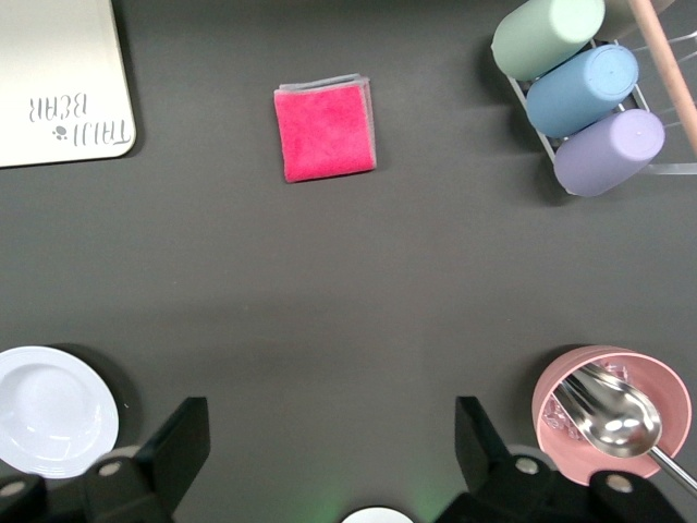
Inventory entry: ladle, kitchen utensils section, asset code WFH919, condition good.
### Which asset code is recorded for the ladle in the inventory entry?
The asset code recorded for the ladle is WFH919.

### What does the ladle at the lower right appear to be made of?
The ladle appears to be made of shiny metal.

### Looking at this photo, what's the depth of pixel [204, 305]?
0.618 m

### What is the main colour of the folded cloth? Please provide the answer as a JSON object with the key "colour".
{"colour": "pink"}

### How far is the plate at [53, 410] from me, looking through this camera?
0.652 m

### 1 m: is pixel [75, 422] farther than that from the camera?
no

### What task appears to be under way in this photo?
The gripper appears to be positioned for handling or sorting kitchenware on the grey surface.

